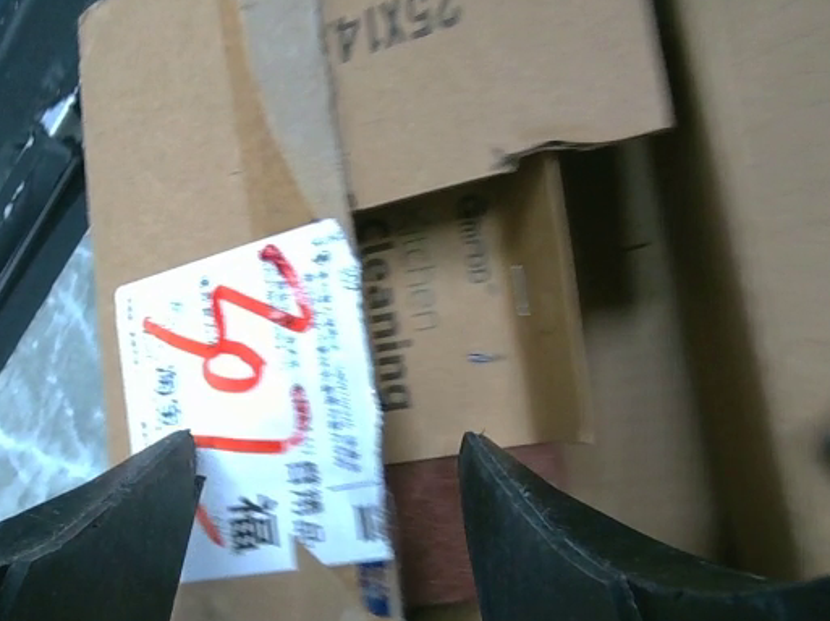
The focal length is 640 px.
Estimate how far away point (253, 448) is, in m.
0.15
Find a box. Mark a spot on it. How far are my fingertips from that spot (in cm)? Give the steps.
Where the fingertips would meet: at (326, 449), depth ≈ 14.9 cm
Box: at (460, 78), depth ≈ 13.8 cm
Ahead = object depth - fingertip depth = 13.8 - 14.9 = -1.1 cm
Right of the fingertips ≈ 3.0 cm
Down from the fingertips ≈ -8.2 cm
Distance = √(ahead² + right² + down²) = √((-1.1)² + 3.0² + (-8.2)²) = 8.8 cm
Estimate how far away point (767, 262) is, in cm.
11.7
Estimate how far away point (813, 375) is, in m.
0.11
